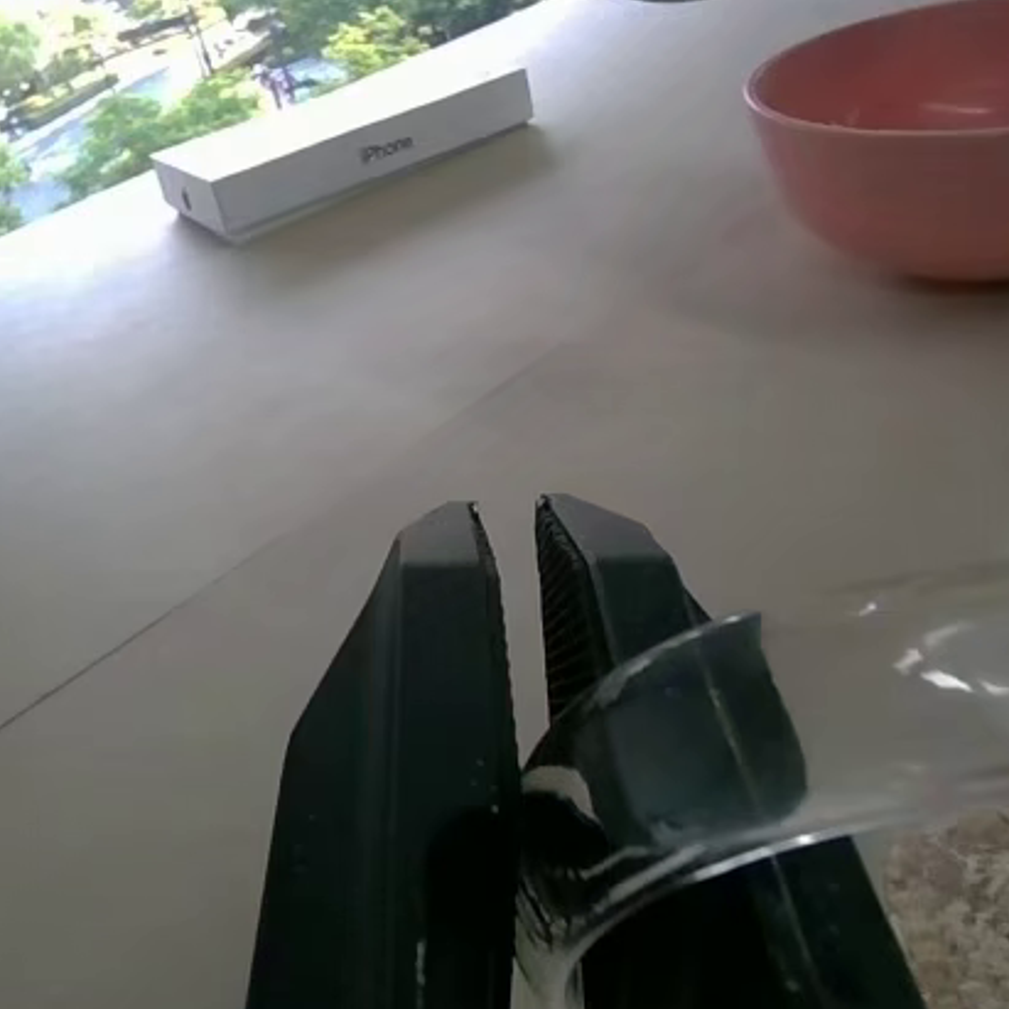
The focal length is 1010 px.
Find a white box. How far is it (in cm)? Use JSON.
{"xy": [246, 180], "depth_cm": 44.9}
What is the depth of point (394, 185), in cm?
47.7
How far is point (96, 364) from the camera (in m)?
0.38
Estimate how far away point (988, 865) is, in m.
0.13
